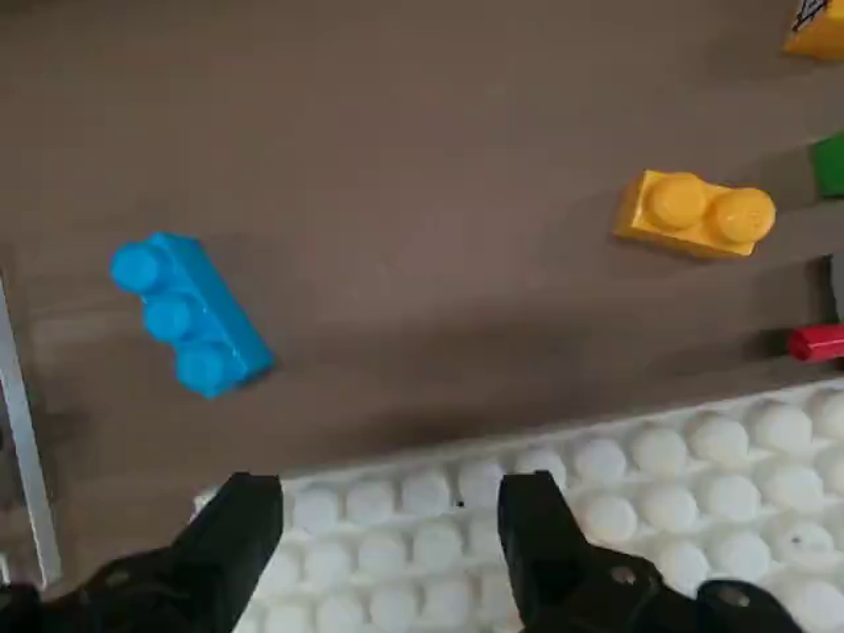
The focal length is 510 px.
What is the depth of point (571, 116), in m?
0.299
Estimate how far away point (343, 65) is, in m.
0.309
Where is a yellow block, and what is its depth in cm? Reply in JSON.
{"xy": [696, 214], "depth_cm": 24.2}
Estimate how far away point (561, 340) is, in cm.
30.5
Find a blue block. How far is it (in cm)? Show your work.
Location: (191, 314)
Edges: (142, 240), (238, 385)
Apparent size = sqrt((238 - 142)^2 + (385 - 240)^2) = 174 px
Real size: about 9.5 cm
Distance = focal length * real size / apparent size = 510 * 9.5 / 174 = 27.8 cm
